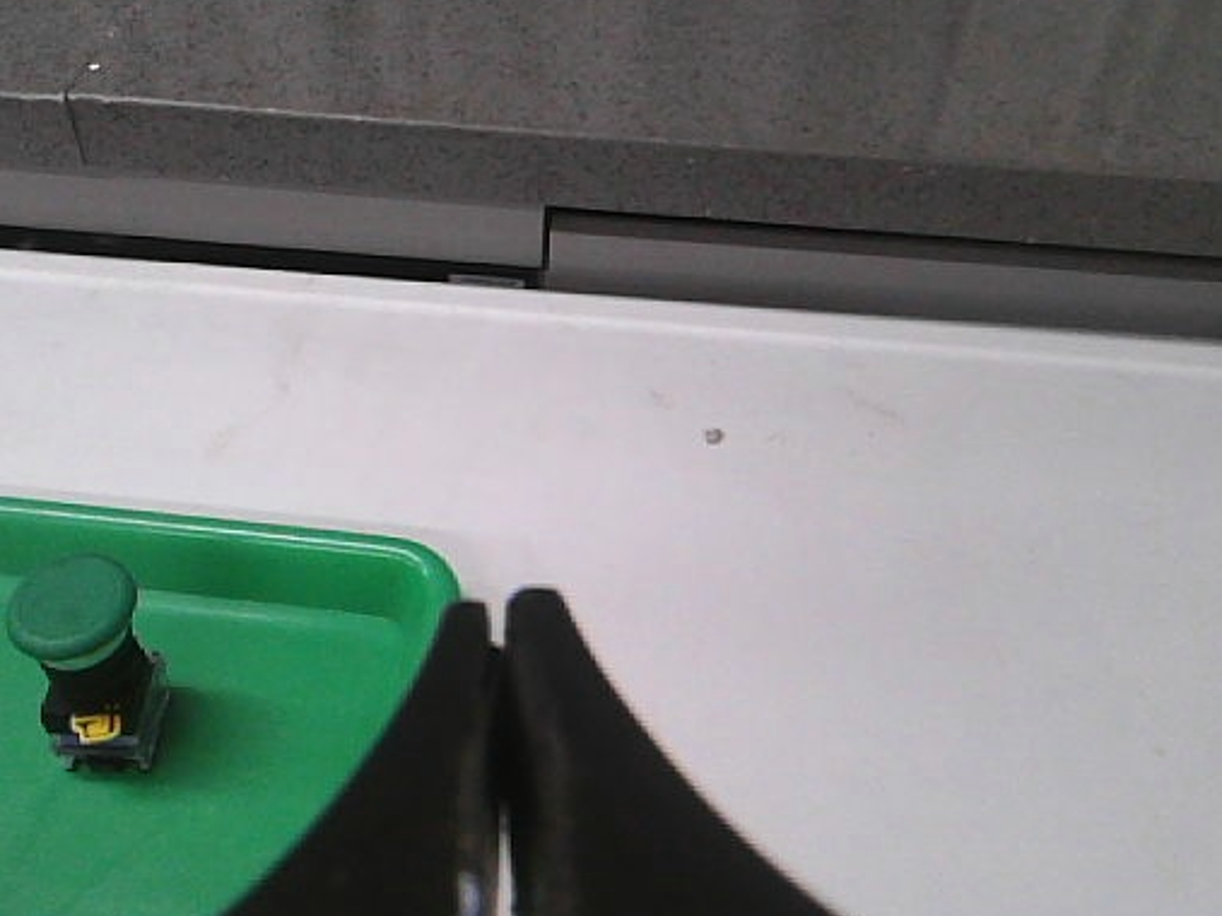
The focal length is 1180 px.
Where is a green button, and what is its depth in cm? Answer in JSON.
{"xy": [73, 606], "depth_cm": 36.2}
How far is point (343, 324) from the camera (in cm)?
58.1
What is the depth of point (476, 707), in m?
0.090
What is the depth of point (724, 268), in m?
0.592
